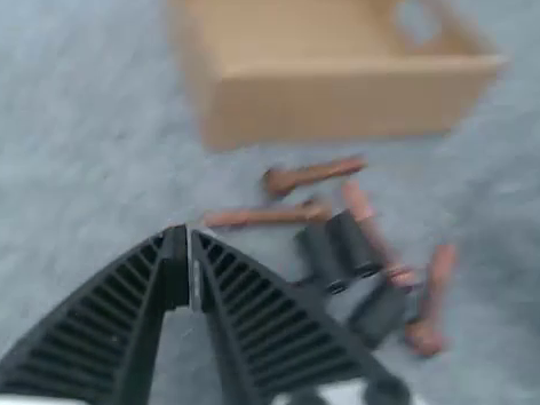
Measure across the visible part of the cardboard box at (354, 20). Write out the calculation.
True size ≈ 20.2 cm
Edge pixels: (174, 33), (452, 13)
Size in the image = sqrt((452 - 174)^2 + (33 - 13)^2) = 279 px
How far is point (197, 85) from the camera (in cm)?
32.4
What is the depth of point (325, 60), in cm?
40.9
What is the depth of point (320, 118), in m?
0.322
